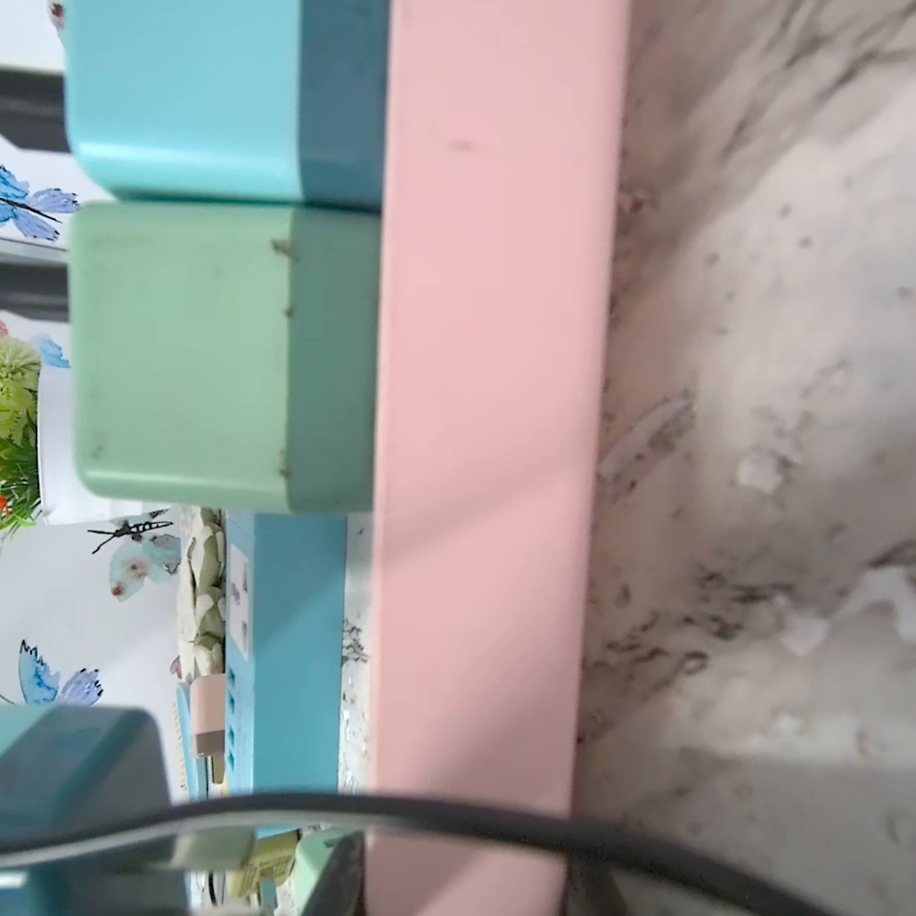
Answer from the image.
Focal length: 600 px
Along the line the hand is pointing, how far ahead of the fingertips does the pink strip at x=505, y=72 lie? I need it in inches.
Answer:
about 0.6 inches
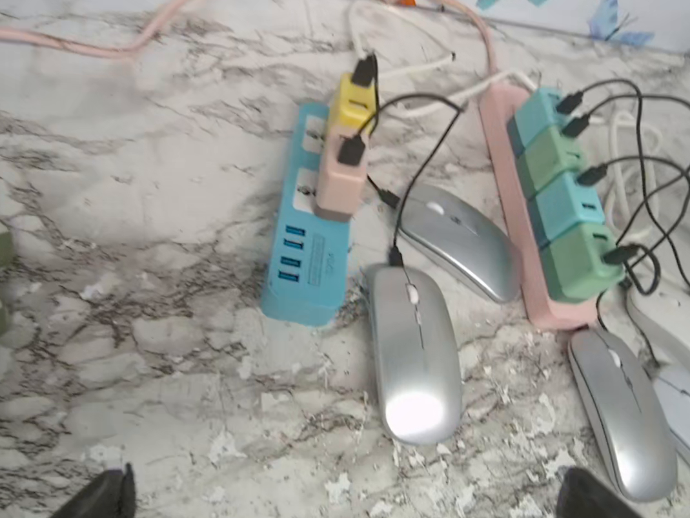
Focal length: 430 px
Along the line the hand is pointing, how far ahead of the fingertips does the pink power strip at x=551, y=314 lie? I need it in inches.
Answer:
about 8.0 inches
